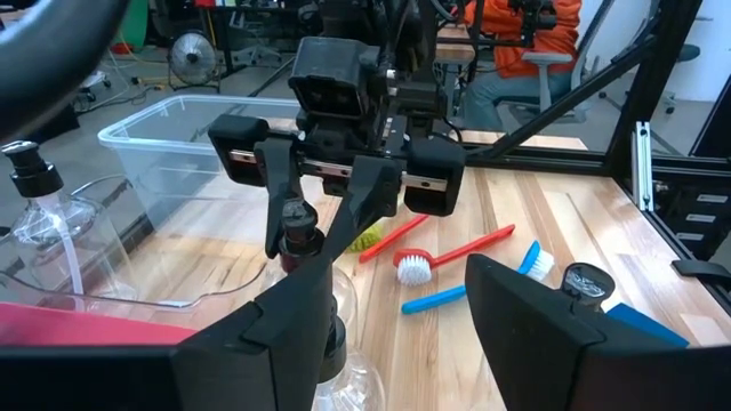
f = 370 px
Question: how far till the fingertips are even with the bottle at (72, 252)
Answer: 214 mm.

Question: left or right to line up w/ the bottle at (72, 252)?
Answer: Left.

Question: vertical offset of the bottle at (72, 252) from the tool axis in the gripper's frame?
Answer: 102 mm down.

